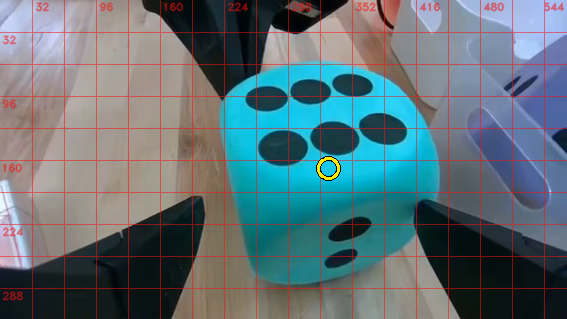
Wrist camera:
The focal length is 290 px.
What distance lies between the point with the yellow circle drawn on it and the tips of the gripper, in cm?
2.4 cm

